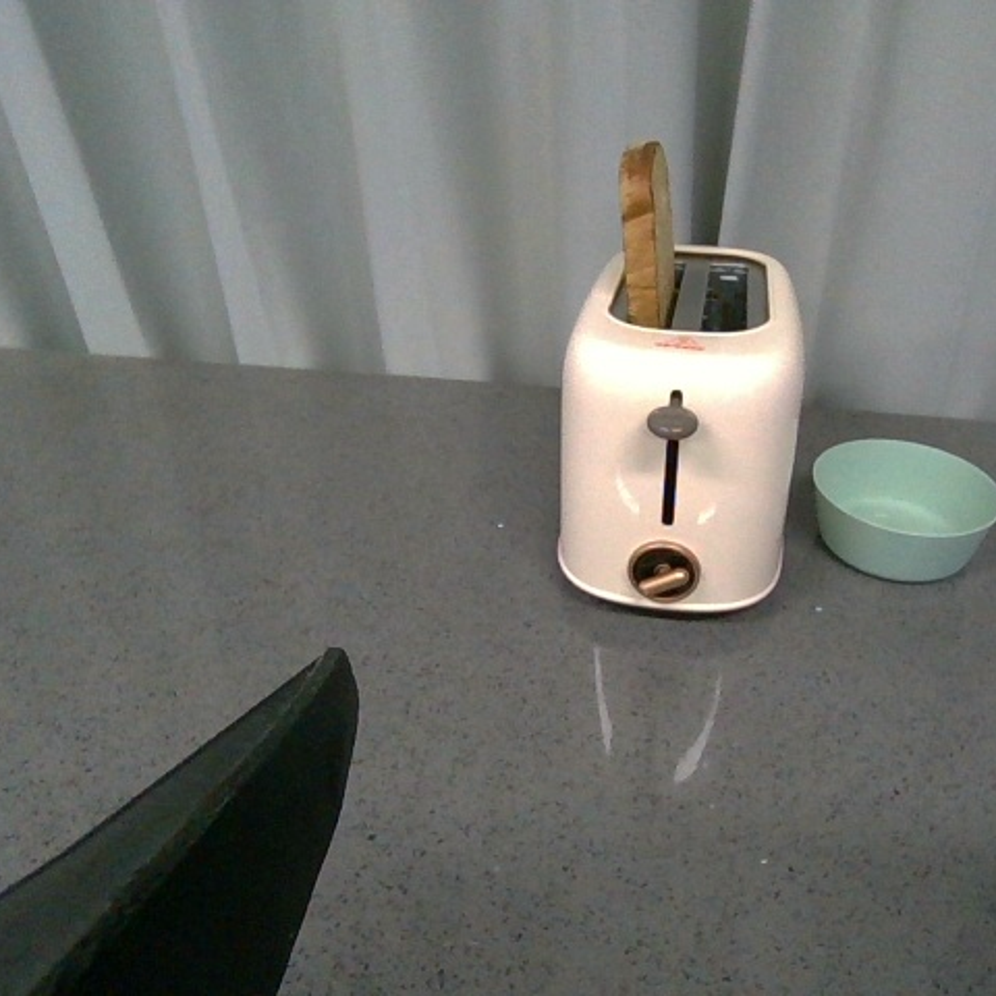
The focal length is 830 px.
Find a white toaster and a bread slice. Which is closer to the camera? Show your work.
White toaster: at (681, 413), depth ≈ 38.9 cm
Bread slice: at (644, 177), depth ≈ 44.1 cm
Compare the depths: 38.9 < 44.1
Closer to the camera: white toaster
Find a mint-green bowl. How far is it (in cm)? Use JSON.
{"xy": [907, 509], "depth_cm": 58.7}
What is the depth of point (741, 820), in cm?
36.8
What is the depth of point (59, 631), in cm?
47.2
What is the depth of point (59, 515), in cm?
57.8
